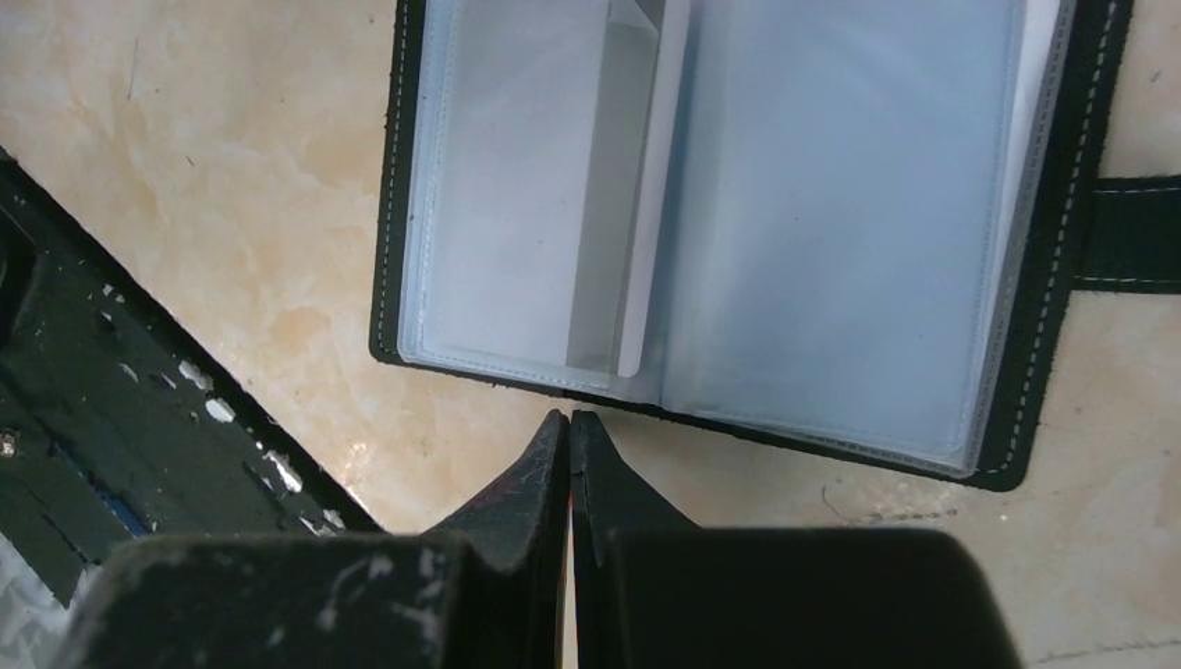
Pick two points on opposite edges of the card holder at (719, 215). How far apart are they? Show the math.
Actual size ≈ 15.1 cm
Edges: (383, 184), (1039, 243)
Apparent size = √((1039 - 383)² + (243 - 184)²) = 659 px
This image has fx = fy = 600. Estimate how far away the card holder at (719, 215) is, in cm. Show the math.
Distance = focal length · actual size / apparent size = 600 · 15.1 / 659 = 13.7 cm
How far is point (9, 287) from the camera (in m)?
0.22
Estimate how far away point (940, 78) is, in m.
0.11
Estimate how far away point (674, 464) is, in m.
0.15
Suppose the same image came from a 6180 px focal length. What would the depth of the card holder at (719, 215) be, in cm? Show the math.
Distance = focal length · actual size / apparent size = 6180 · 15.1 / 659 = 141.6 cm
